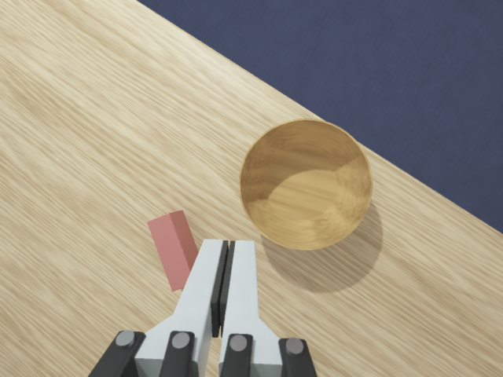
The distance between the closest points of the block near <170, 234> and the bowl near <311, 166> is 58 mm.
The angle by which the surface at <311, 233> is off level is 64 deg.
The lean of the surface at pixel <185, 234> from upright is 0 deg.
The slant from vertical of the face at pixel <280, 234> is 19 deg.
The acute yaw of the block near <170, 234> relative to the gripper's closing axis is 67 deg.
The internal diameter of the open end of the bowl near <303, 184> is 83 mm.
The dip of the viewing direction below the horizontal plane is 82 deg.
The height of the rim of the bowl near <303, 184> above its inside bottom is 34 mm.
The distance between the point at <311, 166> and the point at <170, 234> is 120 mm.
